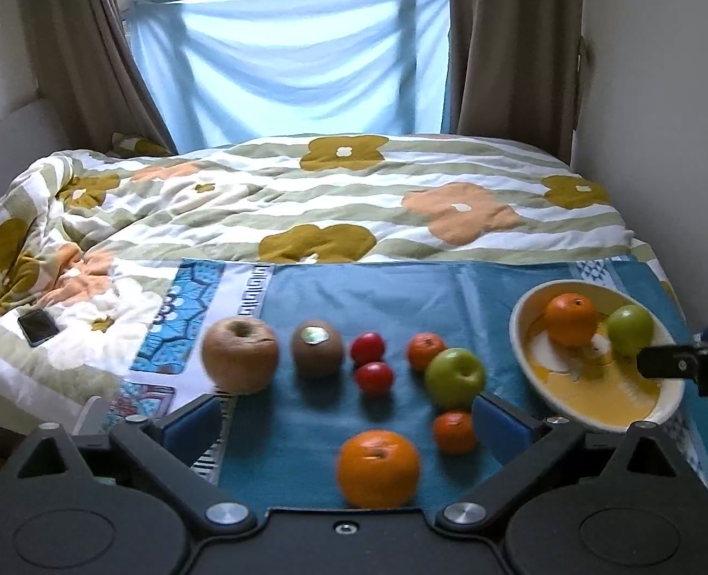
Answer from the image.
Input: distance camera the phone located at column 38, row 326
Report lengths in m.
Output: Roughly 0.689 m.
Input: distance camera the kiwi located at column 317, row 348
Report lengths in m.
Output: Roughly 0.350 m.
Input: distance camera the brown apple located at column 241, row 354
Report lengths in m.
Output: Roughly 0.319 m.
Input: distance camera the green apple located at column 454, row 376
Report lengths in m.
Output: Roughly 0.308 m.
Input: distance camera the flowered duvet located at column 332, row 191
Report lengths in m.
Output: Roughly 1.050 m.
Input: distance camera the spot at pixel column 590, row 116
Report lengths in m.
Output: Roughly 1.217 m.
